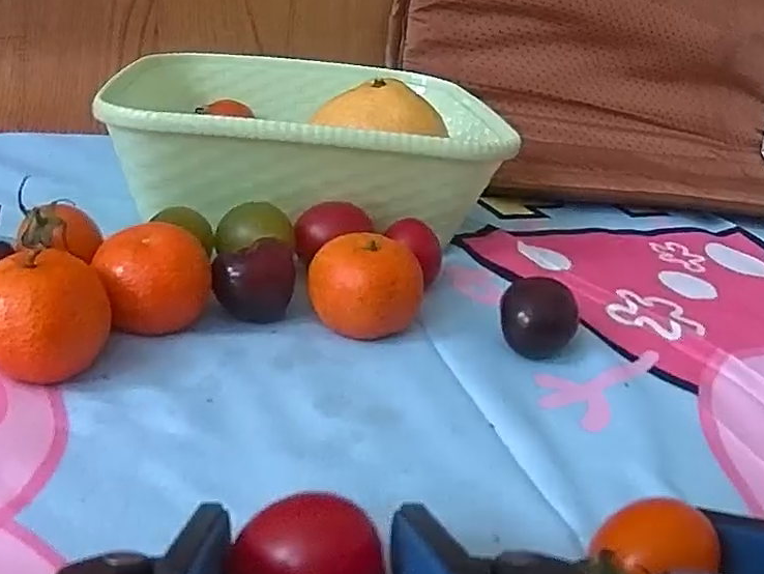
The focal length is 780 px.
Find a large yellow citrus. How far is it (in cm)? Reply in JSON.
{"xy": [379, 110], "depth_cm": 30.9}
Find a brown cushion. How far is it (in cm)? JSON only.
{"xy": [605, 48], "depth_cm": 54.3}
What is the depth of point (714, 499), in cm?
20.5
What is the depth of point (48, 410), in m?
0.207
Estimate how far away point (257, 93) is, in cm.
42.9
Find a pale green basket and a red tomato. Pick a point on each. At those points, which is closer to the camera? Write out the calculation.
Pale green basket: pixel (304, 162), depth ≈ 28.7 cm
Red tomato: pixel (306, 561), depth ≈ 14.3 cm
Compare the depths: 14.3 < 28.7
Closer: red tomato
